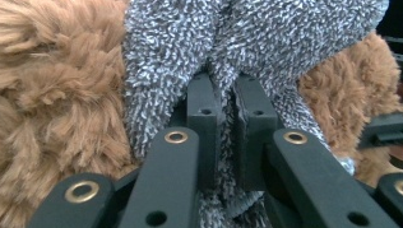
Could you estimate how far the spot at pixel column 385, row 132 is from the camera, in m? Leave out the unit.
0.192
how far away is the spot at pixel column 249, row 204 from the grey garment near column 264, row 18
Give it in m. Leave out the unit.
0.068
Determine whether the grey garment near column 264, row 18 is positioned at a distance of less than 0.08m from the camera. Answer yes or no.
no
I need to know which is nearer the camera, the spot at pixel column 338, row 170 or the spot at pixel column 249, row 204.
spot at pixel column 338, row 170
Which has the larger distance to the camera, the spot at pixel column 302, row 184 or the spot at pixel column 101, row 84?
spot at pixel column 101, row 84
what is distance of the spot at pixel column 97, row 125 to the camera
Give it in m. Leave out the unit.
0.111
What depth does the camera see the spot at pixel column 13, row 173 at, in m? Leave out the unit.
0.103
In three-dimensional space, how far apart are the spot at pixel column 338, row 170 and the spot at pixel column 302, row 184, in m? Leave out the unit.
0.011
